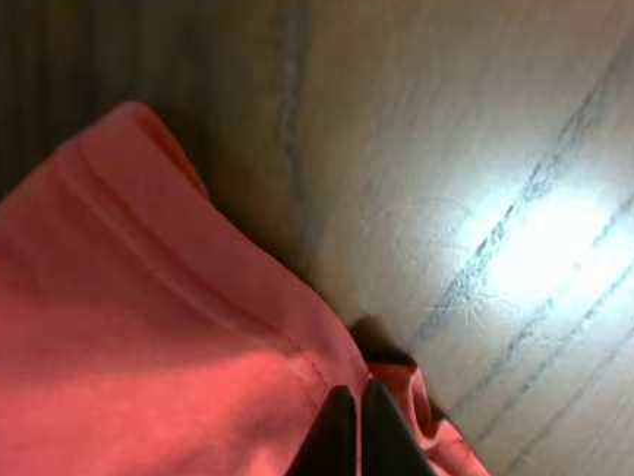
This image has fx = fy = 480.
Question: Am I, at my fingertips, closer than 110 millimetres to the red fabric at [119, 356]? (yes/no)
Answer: yes

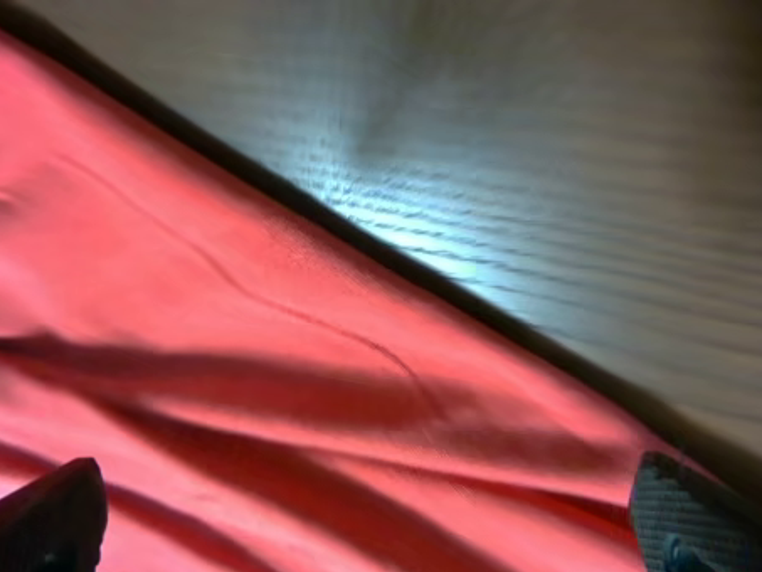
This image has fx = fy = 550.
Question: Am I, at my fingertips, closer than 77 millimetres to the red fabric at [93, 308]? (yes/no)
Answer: no

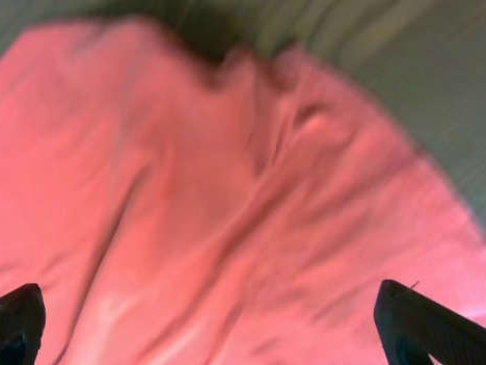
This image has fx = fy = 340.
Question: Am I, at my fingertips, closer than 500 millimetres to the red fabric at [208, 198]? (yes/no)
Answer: yes

